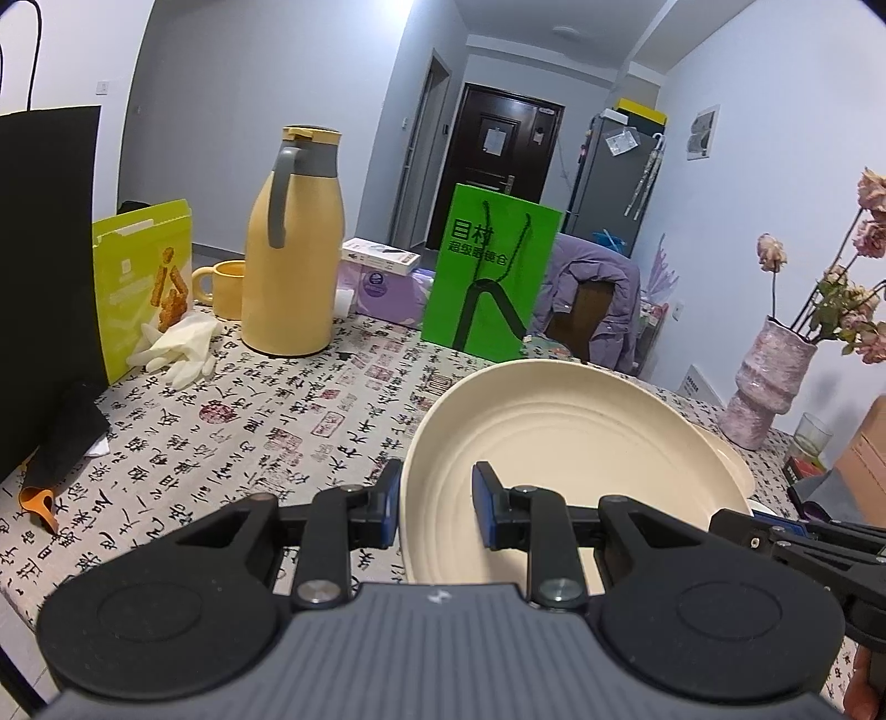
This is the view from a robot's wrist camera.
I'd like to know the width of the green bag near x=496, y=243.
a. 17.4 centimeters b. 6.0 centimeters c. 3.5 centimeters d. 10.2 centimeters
a
